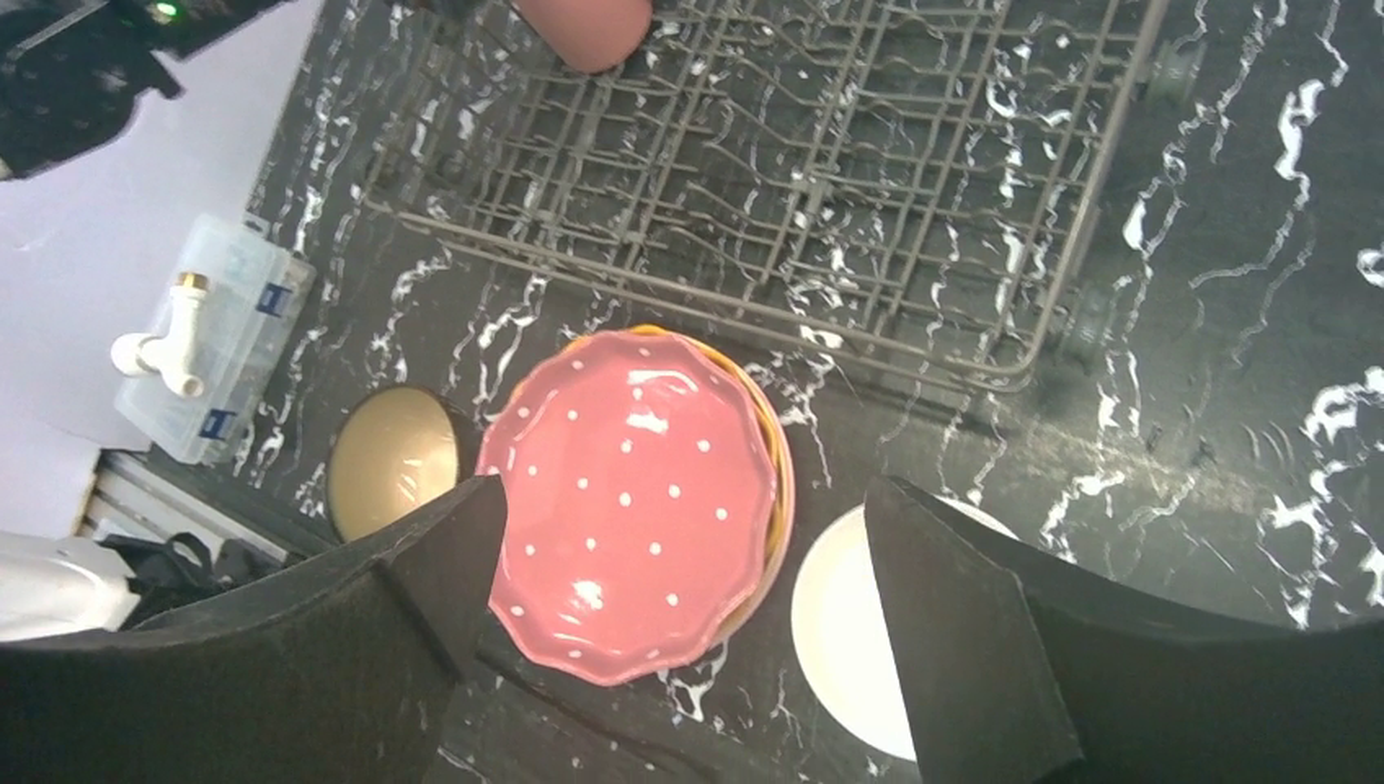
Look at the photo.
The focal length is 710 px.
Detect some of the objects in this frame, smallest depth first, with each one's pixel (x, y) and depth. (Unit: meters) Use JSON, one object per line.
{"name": "white plate", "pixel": [841, 644], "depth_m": 0.332}
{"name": "gold round dish", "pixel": [777, 541], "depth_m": 0.380}
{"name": "yellow plate", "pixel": [766, 417], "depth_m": 0.398}
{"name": "pink plate", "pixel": [638, 476], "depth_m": 0.409}
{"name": "metal dish rack", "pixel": [903, 188], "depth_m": 0.418}
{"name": "gold round dish", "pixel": [399, 449], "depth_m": 0.502}
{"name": "white pipe fitting", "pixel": [170, 356], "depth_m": 0.589}
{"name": "clear plastic box", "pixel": [257, 291], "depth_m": 0.602}

